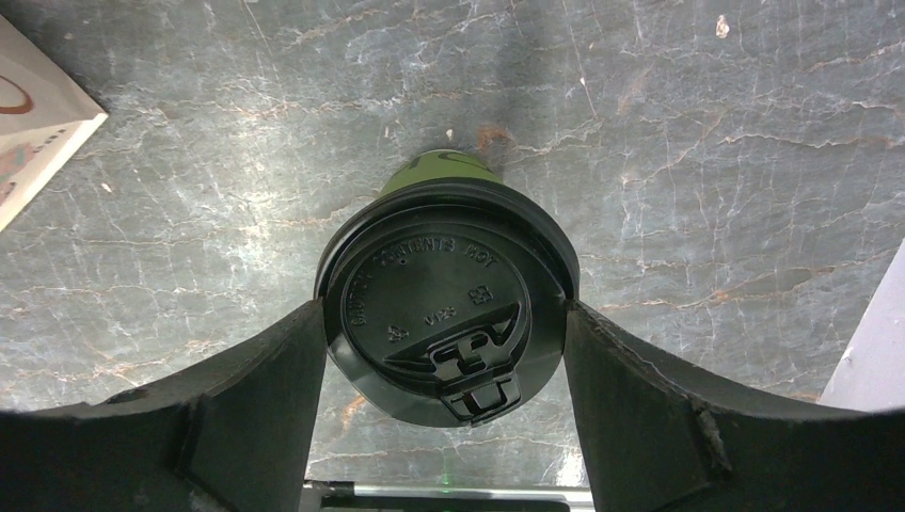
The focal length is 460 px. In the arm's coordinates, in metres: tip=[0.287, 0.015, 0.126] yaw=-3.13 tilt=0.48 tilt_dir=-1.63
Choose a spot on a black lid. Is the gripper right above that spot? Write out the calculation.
Black lid: pixel (447, 272)
Where the gripper would land: (445, 309)
Gap right in the image ≈ 0.000 m
Gap up in the image ≈ 0.014 m
Image right, in the arm's axes = (cos(yaw), sin(yaw)) = (cos(-3.13), sin(-3.13)) = (-1.000, -0.012)
Image up, in the arm's axes = (-sin(yaw), cos(yaw)) = (0.012, -1.000)
Move = gap right × image right + gap up × image up = 0.000 × (-1.000, -0.012) + 0.014 × (0.012, -1.000) = (0.000, -0.014) m
New position = tip + move = (0.287, 0.015) + (0.000, -0.014) = (0.287, 0.001) m
Length of the move = √(0.000² + (-0.014)²) = 0.014 m
Lined up (within 0.02 m)? 0.014 < 0.02, so yes
